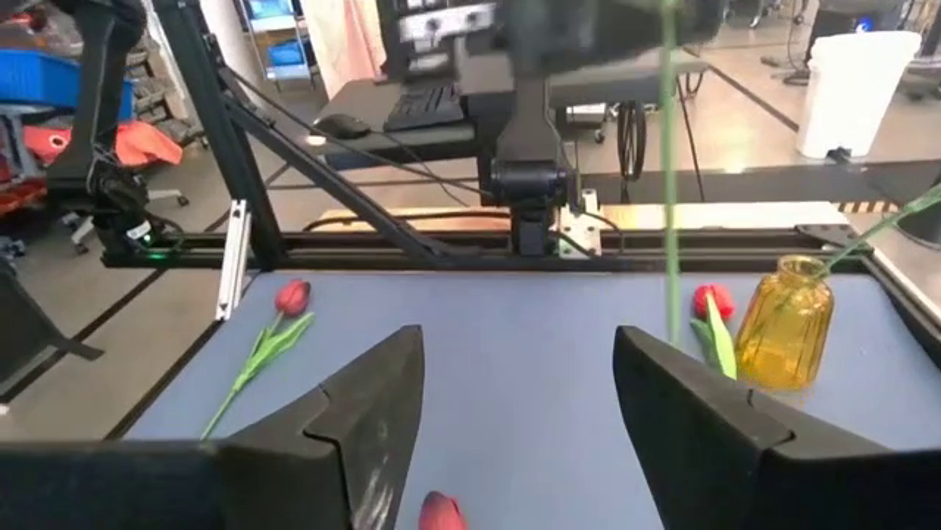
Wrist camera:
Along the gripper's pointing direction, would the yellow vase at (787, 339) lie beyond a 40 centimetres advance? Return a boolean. false
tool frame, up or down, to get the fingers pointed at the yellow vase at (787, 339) down
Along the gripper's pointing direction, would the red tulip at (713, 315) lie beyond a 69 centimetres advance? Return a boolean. false
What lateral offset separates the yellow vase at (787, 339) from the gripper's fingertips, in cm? 24.7 centimetres right
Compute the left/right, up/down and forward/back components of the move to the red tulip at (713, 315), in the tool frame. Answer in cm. 21.8 centimetres right; 14.8 centimetres down; 31.8 centimetres forward
